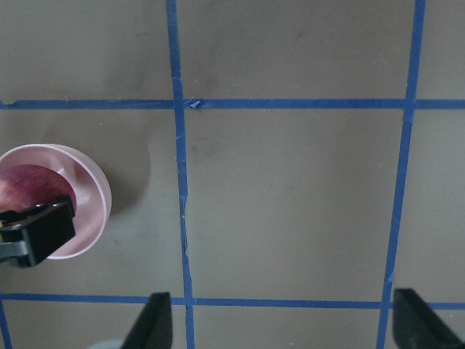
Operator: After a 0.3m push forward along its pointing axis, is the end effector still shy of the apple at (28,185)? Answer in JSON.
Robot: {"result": false}
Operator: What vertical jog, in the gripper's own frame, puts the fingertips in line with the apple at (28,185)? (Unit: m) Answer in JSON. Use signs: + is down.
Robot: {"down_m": -0.024}
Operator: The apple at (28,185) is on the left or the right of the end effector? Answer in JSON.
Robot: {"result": "left"}
